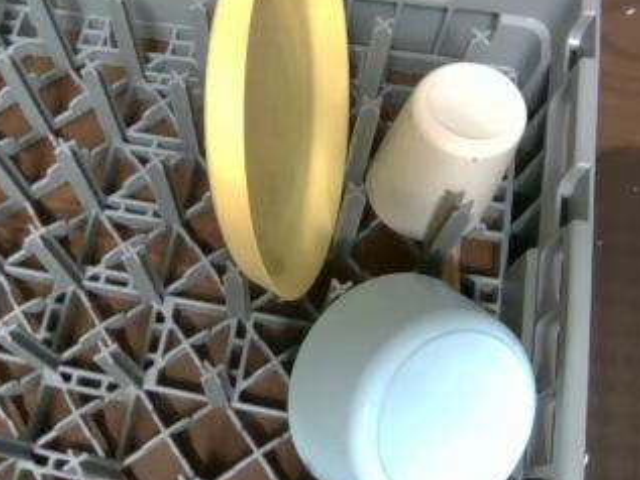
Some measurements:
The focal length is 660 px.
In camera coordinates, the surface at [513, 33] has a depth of 17.4 inches.
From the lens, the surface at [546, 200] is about 14.9 inches away.
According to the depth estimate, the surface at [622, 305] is 16.8 inches from the camera.
